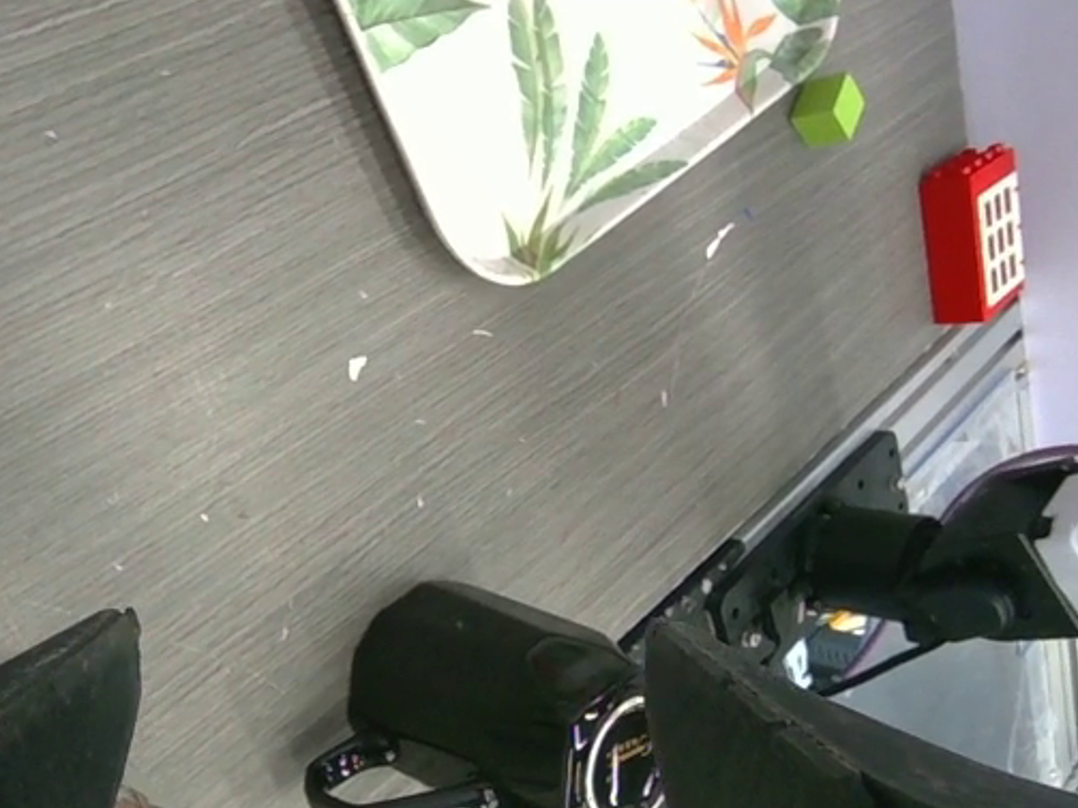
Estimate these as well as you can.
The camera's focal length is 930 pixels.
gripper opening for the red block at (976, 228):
6.7 centimeters
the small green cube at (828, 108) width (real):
4.0 centimeters
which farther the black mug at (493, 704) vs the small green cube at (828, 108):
the small green cube
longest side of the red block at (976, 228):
11.0 centimeters
